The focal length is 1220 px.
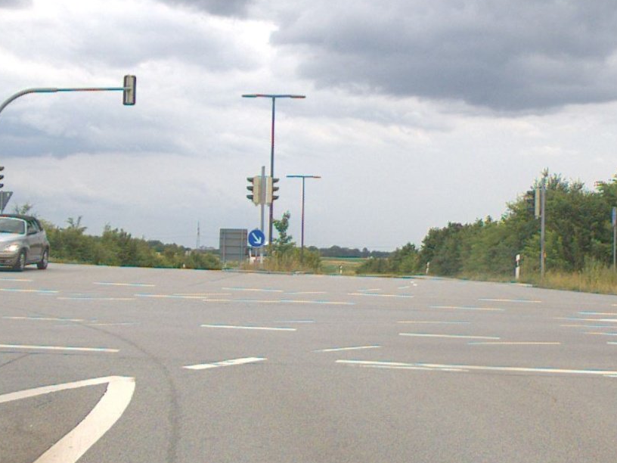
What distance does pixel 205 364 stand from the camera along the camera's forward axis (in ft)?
43.7

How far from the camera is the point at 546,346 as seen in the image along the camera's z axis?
16671 millimetres

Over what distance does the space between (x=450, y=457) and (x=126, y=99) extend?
123 ft

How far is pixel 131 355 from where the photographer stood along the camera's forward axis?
13.9 meters

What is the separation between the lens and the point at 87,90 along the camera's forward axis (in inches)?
1743

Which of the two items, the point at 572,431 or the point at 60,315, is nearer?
the point at 572,431

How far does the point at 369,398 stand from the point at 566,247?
38448 millimetres

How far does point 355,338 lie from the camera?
1686 centimetres

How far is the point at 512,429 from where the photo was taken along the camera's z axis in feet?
31.8

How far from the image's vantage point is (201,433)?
9046mm

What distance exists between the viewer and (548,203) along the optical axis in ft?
167

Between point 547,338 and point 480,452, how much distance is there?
9.45 meters

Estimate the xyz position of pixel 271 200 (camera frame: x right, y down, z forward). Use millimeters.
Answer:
(-1339, -1076, 43879)

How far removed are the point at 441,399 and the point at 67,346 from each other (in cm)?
527

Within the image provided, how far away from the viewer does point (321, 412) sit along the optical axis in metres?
10.2

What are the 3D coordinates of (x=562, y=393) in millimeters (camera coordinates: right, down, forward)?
(2495, 1517, 11889)

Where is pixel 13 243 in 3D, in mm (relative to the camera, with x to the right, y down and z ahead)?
(-8115, 310, 34034)

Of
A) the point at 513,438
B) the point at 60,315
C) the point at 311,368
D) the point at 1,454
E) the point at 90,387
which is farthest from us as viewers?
the point at 60,315

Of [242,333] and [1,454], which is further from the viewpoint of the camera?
[242,333]

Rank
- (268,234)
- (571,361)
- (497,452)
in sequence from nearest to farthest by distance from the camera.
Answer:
1. (497,452)
2. (571,361)
3. (268,234)

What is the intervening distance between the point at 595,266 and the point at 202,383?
2904 cm

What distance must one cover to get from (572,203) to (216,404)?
40.0 meters

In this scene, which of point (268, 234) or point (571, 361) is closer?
point (571, 361)
